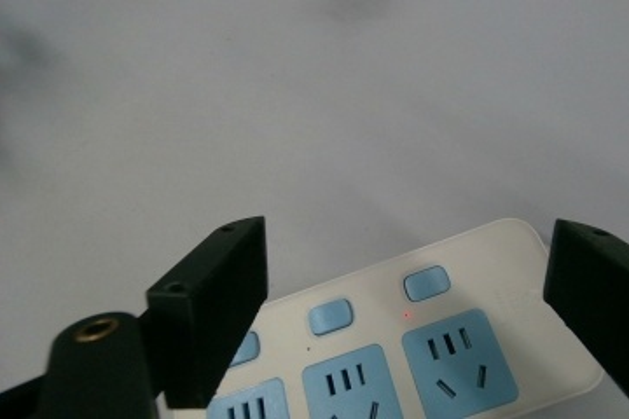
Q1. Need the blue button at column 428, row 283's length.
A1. 1.8 cm

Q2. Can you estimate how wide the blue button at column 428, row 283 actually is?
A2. 1.1 cm

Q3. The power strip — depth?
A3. 14.5 cm

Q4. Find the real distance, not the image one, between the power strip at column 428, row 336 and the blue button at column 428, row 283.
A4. 2.0 cm

